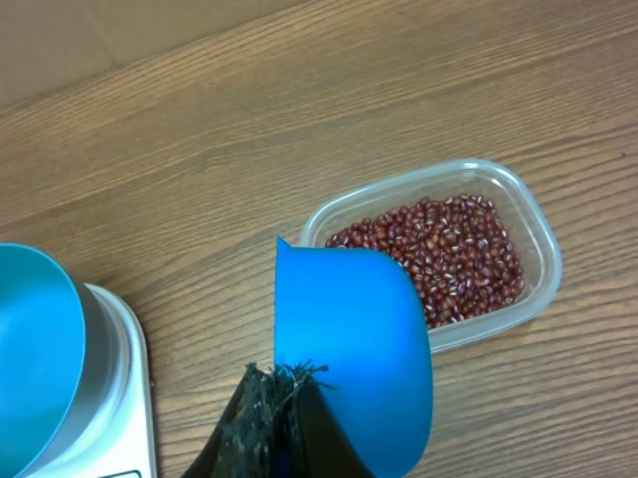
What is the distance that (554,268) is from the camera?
0.27m

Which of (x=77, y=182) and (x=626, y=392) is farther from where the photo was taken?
(x=77, y=182)

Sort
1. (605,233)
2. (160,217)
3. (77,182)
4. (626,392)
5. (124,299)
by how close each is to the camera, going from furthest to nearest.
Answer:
(77,182) > (160,217) > (124,299) > (605,233) > (626,392)

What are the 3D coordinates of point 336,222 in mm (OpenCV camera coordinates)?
(13, -12, 318)

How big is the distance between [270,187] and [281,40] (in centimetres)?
17.6

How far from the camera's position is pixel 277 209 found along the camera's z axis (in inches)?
15.31

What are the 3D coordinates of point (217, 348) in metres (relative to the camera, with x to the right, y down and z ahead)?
(-0.084, 0.091, 0.352)

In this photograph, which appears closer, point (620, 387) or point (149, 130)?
point (620, 387)

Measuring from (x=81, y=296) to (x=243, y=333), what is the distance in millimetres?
129

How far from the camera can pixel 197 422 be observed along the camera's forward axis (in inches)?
13.15

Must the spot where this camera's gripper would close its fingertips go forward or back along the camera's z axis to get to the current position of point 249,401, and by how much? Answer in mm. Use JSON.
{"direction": "back", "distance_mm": 20}

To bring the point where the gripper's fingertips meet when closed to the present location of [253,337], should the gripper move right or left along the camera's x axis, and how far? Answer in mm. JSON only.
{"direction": "left", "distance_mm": 48}

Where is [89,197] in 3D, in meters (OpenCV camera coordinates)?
(-0.233, -0.043, 0.422)

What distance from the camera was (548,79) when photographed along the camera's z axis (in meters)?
0.40

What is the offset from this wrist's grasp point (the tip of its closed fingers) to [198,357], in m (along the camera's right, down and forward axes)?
(-0.093, 0.064, 0.257)

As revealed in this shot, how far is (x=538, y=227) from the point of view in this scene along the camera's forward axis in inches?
11.12

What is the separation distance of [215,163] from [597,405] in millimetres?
361

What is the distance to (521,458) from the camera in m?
0.30

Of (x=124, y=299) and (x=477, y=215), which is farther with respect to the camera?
(x=124, y=299)

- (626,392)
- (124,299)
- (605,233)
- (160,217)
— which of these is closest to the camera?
(626,392)

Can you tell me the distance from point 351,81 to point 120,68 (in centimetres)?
26.8

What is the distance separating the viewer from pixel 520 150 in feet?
1.24

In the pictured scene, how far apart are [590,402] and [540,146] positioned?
0.666 feet

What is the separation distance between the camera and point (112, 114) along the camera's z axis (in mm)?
455

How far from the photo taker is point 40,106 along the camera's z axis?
1.555 ft

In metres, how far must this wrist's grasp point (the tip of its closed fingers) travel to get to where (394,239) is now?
0.23

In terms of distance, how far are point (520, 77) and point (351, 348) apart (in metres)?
0.39
